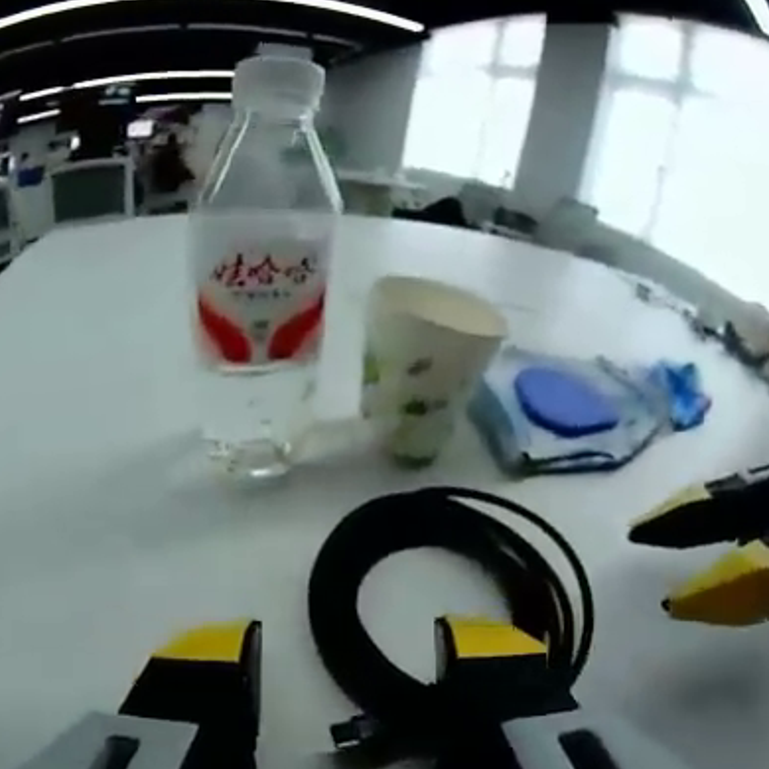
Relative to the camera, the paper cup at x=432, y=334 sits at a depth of 166 millimeters.
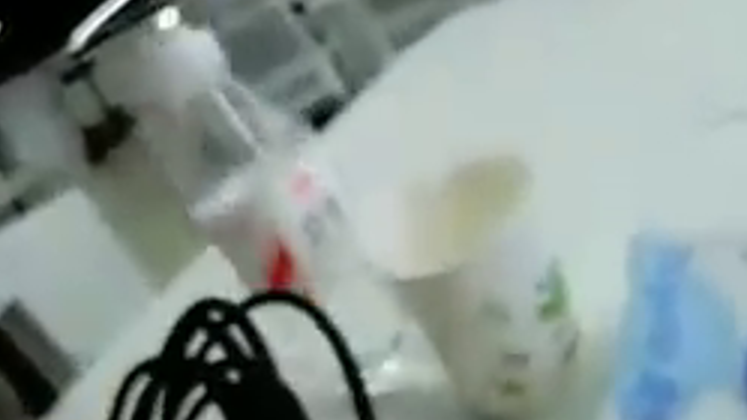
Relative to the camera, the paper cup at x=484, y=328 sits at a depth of 202 millimeters.
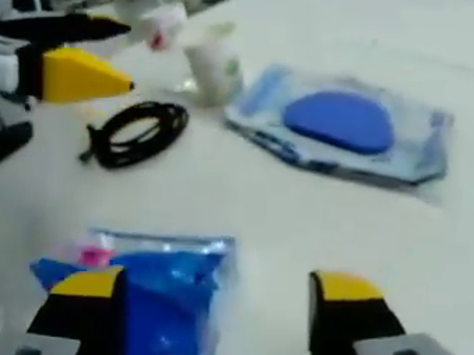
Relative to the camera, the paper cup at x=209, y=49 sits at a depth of 292 millimeters.
